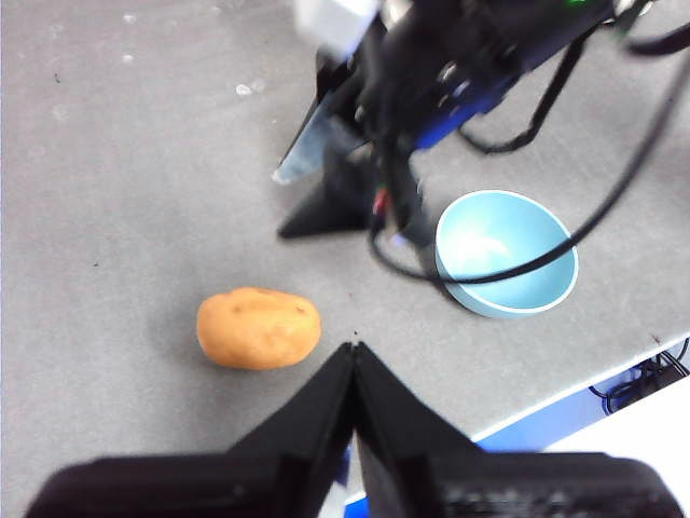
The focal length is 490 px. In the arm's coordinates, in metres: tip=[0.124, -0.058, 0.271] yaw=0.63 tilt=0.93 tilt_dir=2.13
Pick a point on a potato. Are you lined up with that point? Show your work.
Potato: pixel (260, 327)
Spot straight below the gripper: (322, 504)
Offset right in the image ≈ -0.049 m
Offset up in the image ≈ 0.106 m
Image right, in the arm's axes = (cos(yaw), sin(yaw)) = (cos(0.63), sin(0.63)) = (0.808, 0.589)
Image up, in the arm's axes = (-sin(yaw), cos(yaw)) = (-0.589, 0.808)
Move = offset right × image right + offset up × image up = -0.049 × (0.808, 0.589) + 0.106 × (-0.589, 0.808) = (-0.102, 0.057) m
Target = tip + move = (0.124, -0.058) + (-0.102, 0.057) = (0.022, -0.001) m
Distance to move = √((-0.102)² + 0.057²) = 0.117 m
Lined up (within 0.02 m)? 0.117 ≥ 0.02, so no
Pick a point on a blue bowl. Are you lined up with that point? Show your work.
Blue bowl: pixel (506, 253)
Spot straight below the gripper: (322, 504)
Offset right in the image ≈ 0.167 m
Offset up in the image ≈ 0.211 m
Image right, in the arm's axes = (cos(yaw), sin(yaw)) = (cos(0.63), sin(0.63)) = (0.808, 0.589)
Image up, in the arm's axes = (-sin(yaw), cos(yaw)) = (-0.589, 0.808)
Move = offset right × image right + offset up × image up = 0.167 × (0.808, 0.589) + 0.211 × (-0.589, 0.808) = (0.011, 0.269) m
Target = tip + move = (0.124, -0.058) + (0.011, 0.269) = (0.135, 0.211) m
Distance to move = √(0.011² + 0.269²) = 0.269 m
Lined up (within 0.02 m)? 0.269 ≥ 0.02, so no
